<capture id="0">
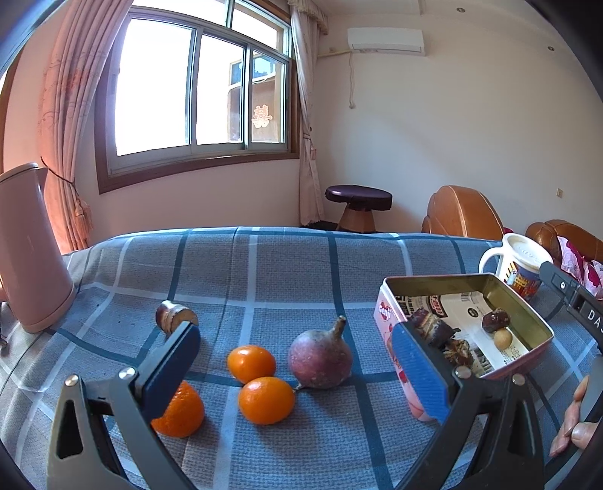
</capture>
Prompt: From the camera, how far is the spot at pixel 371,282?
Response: 28.7 cm.

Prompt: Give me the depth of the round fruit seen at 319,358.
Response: 15.3 cm.

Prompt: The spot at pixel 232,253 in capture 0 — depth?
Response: 29.6 cm.

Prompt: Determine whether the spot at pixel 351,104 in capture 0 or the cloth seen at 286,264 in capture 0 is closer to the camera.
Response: The cloth seen at 286,264 in capture 0.

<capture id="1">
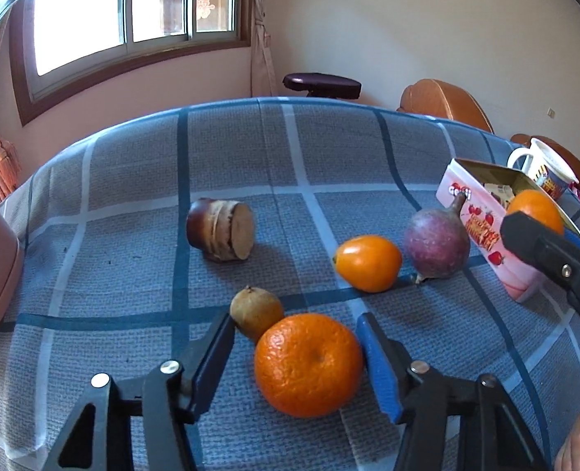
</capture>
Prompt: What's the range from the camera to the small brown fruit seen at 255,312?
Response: 11.2 cm.

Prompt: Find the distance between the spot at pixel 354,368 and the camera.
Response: 8.7 cm.

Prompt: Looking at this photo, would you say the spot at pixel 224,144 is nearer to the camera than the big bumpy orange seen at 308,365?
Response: No.

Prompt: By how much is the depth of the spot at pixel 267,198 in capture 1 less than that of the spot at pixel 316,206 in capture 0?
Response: 217.3 cm.

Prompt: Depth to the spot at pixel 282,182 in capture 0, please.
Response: 202.3 cm.

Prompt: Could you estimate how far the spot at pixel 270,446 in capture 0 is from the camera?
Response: 12.0 cm.

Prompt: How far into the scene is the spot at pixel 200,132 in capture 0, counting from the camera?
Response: 124.1 cm.

